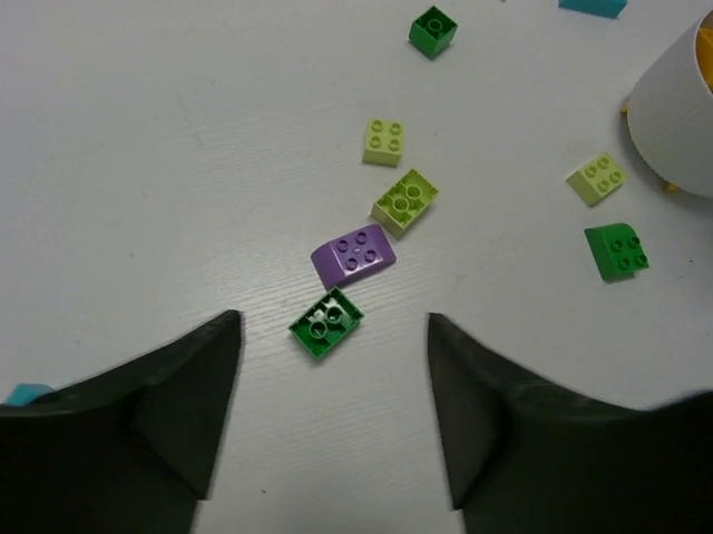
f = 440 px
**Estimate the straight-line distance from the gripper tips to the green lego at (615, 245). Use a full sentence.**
The green lego at (615, 245) is located 31.2 cm from the end effector's fingertips.

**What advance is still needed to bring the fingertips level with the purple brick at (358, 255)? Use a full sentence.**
In the gripper's forward direction, the gap from the tips to the purple brick at (358, 255) measures 14.2 cm.

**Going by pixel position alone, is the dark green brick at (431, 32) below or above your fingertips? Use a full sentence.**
In the picture, the dark green brick at (431, 32) is above the fingertips.

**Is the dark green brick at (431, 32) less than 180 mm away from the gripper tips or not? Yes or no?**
no

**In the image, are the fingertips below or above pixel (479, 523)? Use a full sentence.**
In the image, the fingertips are above pixel (479, 523).

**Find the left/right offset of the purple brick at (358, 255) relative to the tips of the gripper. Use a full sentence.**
The left-right offset of the purple brick at (358, 255) with respect to the end effector is 1.2 cm to the right.

